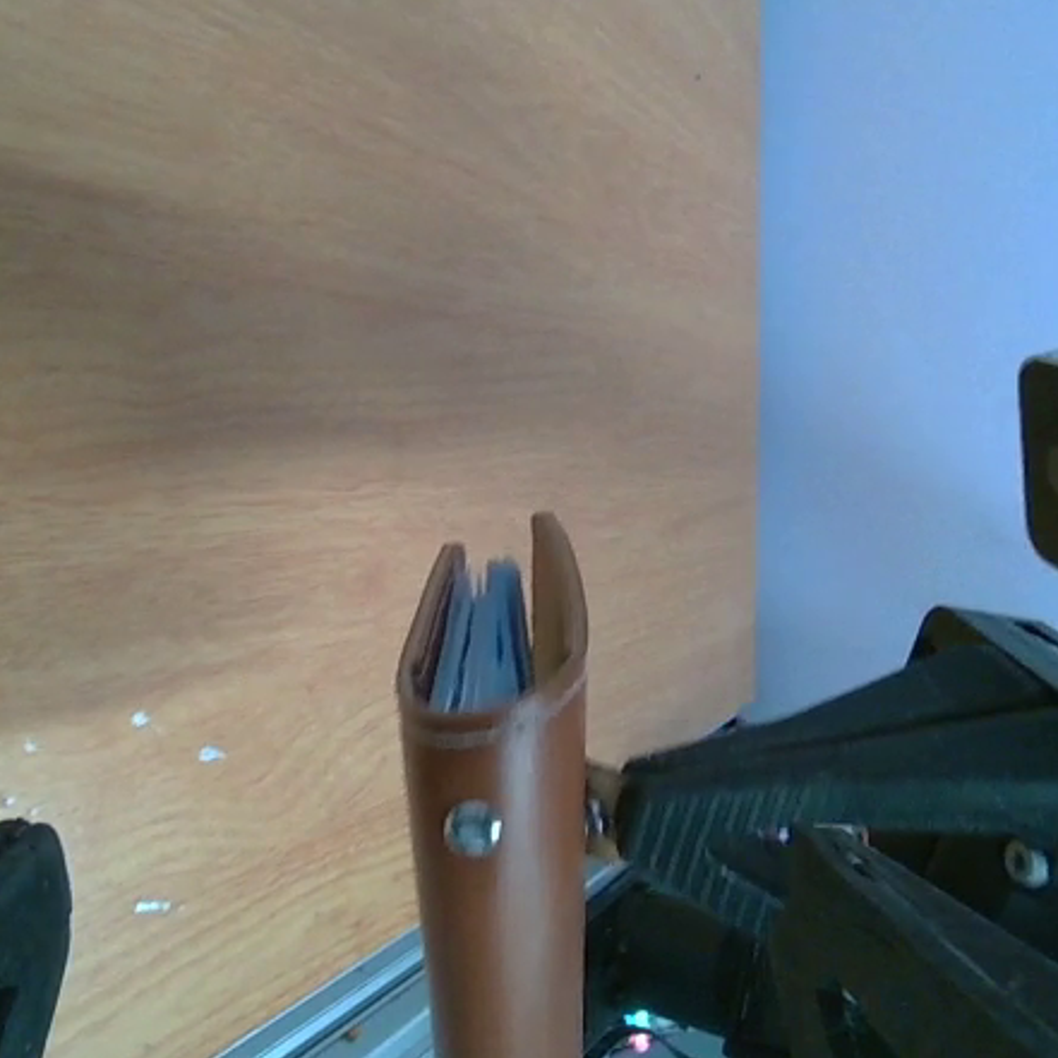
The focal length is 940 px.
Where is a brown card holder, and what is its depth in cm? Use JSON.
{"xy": [502, 886], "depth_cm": 11.7}
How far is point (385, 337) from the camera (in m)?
0.346
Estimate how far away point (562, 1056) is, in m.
0.134
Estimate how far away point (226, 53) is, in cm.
28.4
